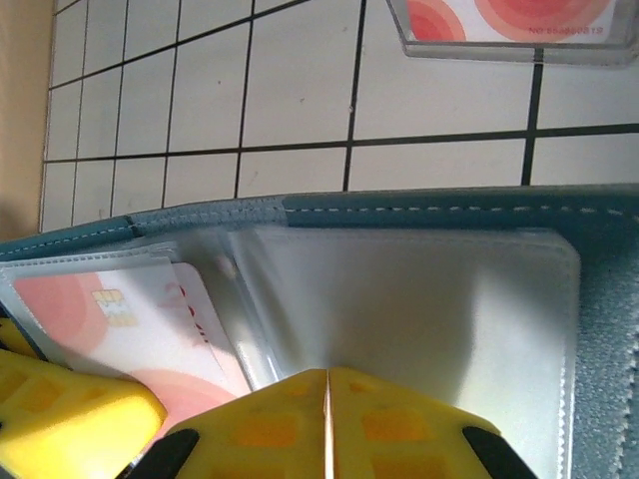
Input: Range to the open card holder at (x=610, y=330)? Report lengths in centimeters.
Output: I'd estimate 5.9 cm.
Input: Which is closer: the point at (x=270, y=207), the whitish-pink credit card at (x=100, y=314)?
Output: The point at (x=270, y=207) is closer to the camera.
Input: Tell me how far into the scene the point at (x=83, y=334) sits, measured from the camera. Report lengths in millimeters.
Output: The point at (x=83, y=334) sits about 103 mm away.
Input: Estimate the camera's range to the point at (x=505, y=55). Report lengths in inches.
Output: It's 7.3 in away.
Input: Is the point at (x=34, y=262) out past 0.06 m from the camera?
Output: Yes
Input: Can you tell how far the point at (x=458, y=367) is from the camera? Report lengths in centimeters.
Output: 7.6 cm.
